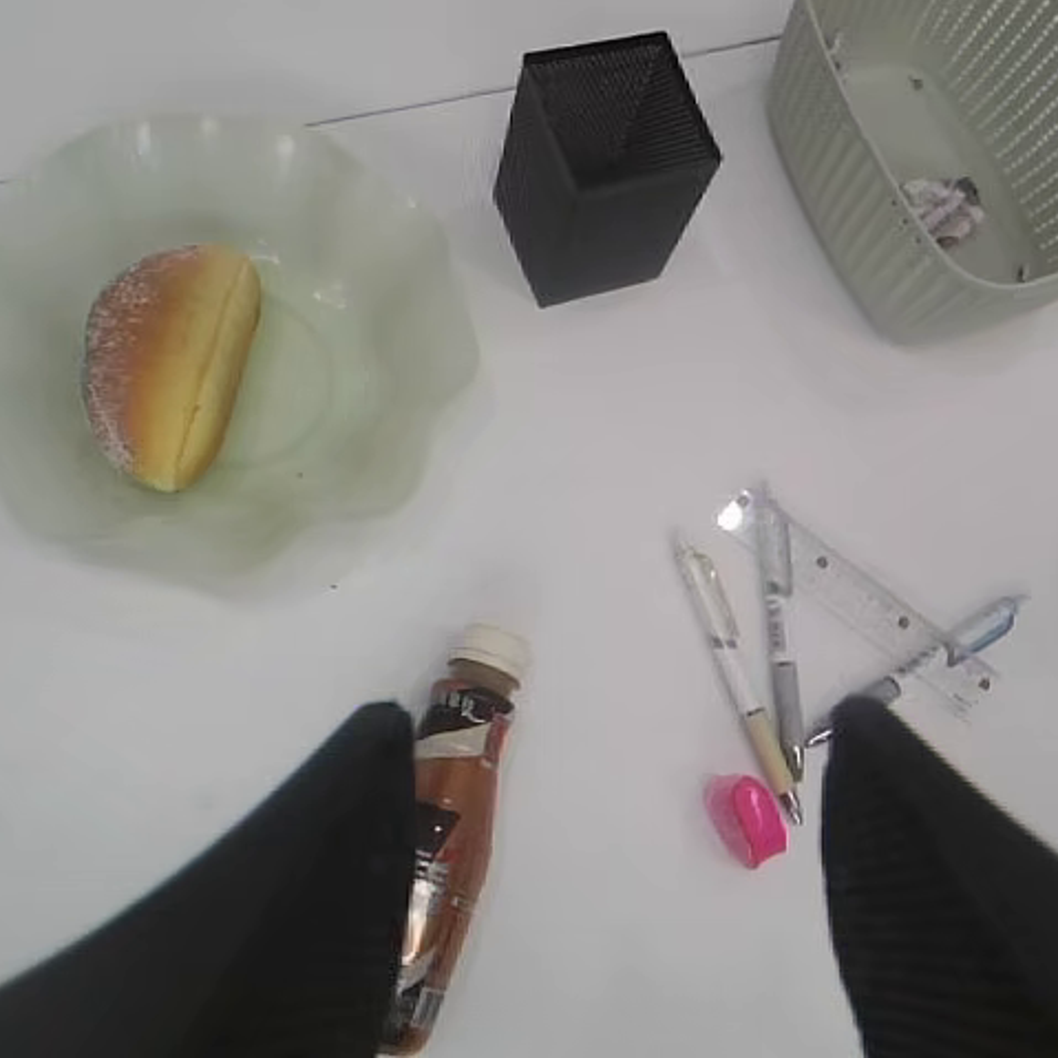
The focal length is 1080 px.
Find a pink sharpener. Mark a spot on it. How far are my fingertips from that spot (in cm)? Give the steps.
Where the fingertips would meet: pixel (623, 778), depth ≈ 12.0 cm
Pink sharpener: pixel (741, 805), depth ≈ 47.2 cm
Ahead = object depth - fingertip depth = 47.2 - 12.0 = 35.2 cm
Right of the fingertips ≈ 5.7 cm
Down from the fingertips ≈ 10.4 cm
Straight-line distance = √(ahead² + right² + down²) = √(35.2² + 5.7² + 10.4²) = 37.1 cm
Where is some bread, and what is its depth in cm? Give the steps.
Location: (171, 328)
Edge pixels: (128, 474), (195, 245)
Size in pixels = √((195 - 128)² + (474 - 245)²) = 239 px
Physical size ≈ 10.5 cm
Depth = focal length · physical size / size in pixels = 1080 · 10.5 / 239 = 47.4 cm
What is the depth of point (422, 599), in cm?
50.2
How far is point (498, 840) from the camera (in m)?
0.476
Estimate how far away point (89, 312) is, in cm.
49.7
